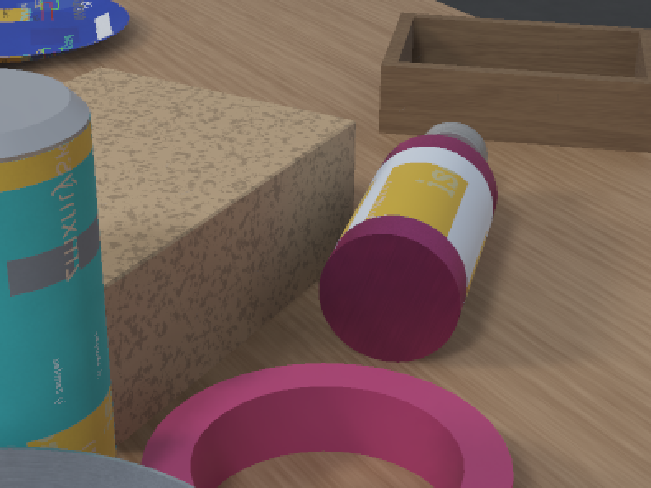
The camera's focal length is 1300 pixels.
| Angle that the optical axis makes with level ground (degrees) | 26 deg |
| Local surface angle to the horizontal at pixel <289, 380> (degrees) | 1 deg |
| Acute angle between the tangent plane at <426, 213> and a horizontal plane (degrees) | 18 deg |
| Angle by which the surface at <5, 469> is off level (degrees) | 89 deg |
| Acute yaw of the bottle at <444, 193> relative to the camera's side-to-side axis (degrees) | 76 deg |
